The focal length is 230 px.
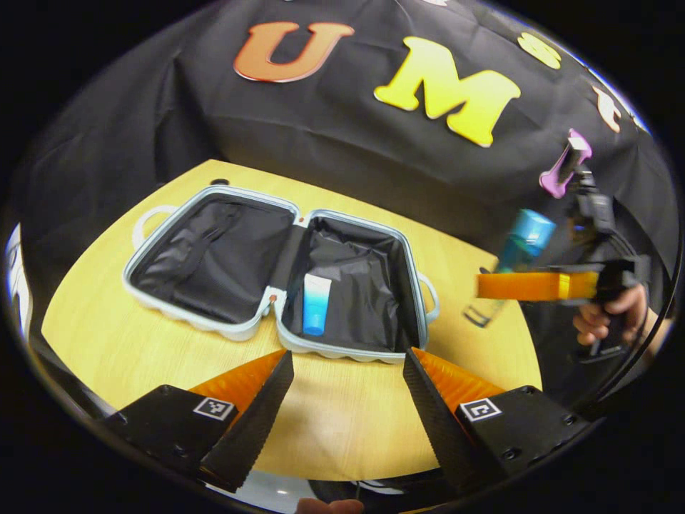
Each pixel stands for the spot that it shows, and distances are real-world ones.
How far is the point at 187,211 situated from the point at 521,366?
85.0 centimetres

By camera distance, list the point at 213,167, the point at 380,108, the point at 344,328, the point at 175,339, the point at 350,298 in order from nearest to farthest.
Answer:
the point at 175,339 → the point at 344,328 → the point at 350,298 → the point at 380,108 → the point at 213,167

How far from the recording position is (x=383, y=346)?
1.059ft

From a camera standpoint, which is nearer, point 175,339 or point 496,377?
point 175,339

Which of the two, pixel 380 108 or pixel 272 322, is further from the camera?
pixel 380 108

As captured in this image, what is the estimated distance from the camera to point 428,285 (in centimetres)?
44.5

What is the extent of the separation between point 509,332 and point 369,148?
0.674 metres

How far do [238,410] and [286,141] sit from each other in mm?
650

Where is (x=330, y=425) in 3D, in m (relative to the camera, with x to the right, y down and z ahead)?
(-0.020, 0.248, 0.217)

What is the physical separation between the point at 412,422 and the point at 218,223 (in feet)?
1.650

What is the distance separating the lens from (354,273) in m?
0.429

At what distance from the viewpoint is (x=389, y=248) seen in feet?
1.599

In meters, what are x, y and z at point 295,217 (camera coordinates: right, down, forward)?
(-0.090, -0.086, 0.423)

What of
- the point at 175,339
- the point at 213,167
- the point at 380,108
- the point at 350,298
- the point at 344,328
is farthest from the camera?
the point at 213,167

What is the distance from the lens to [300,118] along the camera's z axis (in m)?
0.487

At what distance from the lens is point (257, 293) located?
296 millimetres

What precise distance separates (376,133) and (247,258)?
455 mm

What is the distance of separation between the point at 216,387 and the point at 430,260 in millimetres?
564

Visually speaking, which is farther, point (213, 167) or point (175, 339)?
point (213, 167)

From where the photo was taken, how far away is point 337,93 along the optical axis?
0.426 meters

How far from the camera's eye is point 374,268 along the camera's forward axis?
0.453 meters

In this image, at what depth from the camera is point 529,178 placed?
1.531ft

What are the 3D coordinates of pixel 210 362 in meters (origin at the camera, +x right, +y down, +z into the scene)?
(-0.176, 0.155, 0.231)
